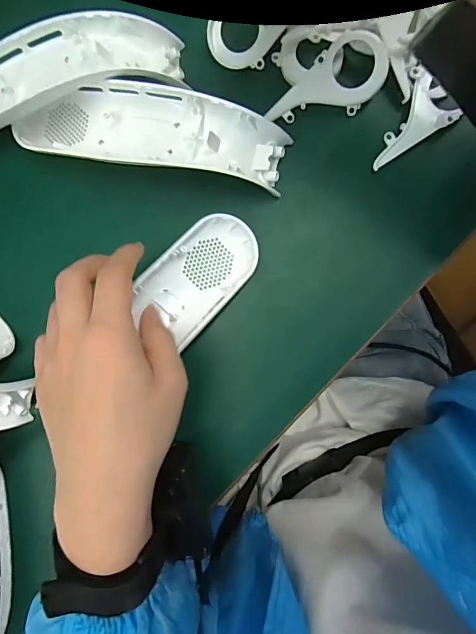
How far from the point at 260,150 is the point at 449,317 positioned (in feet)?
1.459

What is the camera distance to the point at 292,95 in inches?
11.70

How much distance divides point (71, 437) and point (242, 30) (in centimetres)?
29.8

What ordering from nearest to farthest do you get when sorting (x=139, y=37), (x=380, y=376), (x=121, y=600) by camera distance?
(x=121, y=600) → (x=139, y=37) → (x=380, y=376)

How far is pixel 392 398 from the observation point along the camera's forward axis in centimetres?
41.4

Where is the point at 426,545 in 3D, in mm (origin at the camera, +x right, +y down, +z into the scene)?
(95, 115, 209)

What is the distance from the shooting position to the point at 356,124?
29.9 cm

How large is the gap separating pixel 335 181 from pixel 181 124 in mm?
117

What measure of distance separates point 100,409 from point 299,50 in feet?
0.911

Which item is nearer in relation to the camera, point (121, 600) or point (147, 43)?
point (121, 600)

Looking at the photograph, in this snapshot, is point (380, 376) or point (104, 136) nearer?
point (104, 136)

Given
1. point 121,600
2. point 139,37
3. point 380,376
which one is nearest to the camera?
point 121,600

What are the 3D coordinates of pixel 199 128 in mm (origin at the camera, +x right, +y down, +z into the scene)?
(-26, -125, 274)

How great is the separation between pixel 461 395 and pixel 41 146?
0.341 m

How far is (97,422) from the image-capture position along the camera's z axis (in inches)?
8.21

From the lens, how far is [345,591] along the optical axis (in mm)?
230

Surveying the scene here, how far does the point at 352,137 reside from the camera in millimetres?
300

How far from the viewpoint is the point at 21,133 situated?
304 mm

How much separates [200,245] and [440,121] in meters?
0.192

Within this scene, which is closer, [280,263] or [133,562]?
[133,562]

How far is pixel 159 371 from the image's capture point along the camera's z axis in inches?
8.94

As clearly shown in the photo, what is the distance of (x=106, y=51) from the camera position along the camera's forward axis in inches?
10.81

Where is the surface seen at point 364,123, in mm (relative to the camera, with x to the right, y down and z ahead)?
(91, -139, 299)
